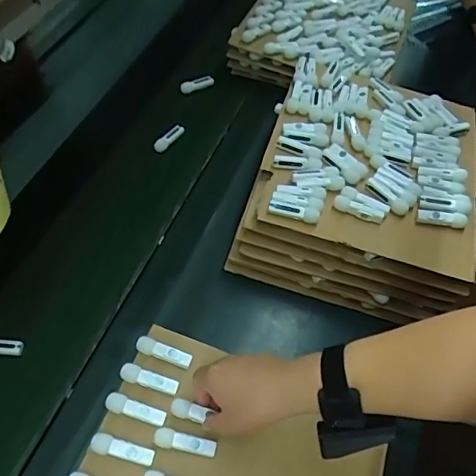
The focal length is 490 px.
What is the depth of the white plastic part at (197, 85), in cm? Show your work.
Opposite edges: (180, 90), (214, 79)
Actual size ≈ 6.8 cm
Apparent size = √((214 − 180)² + (90 − 79)²) = 36 px
Distance from the camera = focal length × actual size ÷ apparent size = 490 × 6.8 ÷ 36 = 92.6 cm
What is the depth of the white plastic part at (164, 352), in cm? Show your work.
Opposite edges: (136, 341), (190, 364)
Actual size ≈ 6.7 cm
Apparent size = √((190 − 136)² + (364 − 341)²) = 59 px
Distance from the camera = focal length × actual size ÷ apparent size = 490 × 6.7 ÷ 59 = 55.6 cm
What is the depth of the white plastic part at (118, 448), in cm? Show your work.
Opposite edges: (91, 440), (153, 460)
Actual size ≈ 6.7 cm
Apparent size = √((153 − 91)² + (460 − 440)²) = 65 px
Distance from the camera = focal length × actual size ÷ apparent size = 490 × 6.7 ÷ 65 = 50.5 cm
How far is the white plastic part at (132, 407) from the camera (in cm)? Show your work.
Opposite edges: (106, 399), (165, 420)
Actual size ≈ 6.7 cm
Apparent size = √((165 − 106)² + (420 − 399)²) = 63 px
Distance from the camera = focal length × actual size ÷ apparent size = 490 × 6.7 ÷ 63 = 52.1 cm
